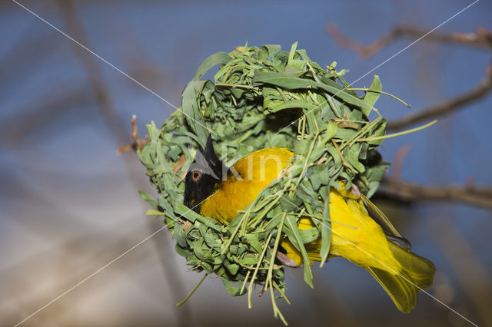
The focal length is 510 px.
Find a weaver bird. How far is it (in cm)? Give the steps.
Position in the image: (344, 216)
Opposite edges: (194, 163), (431, 278)
Size in pixels = √((431 − 194)² + (278 − 163)²) = 263 px
Real size ≈ 13.4 cm
Depth = focal length × real size / size in pixels = 510 × 13.4 / 263 = 26.0 cm
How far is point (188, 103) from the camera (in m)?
0.242
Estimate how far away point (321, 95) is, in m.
0.236
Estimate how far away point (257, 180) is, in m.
0.249
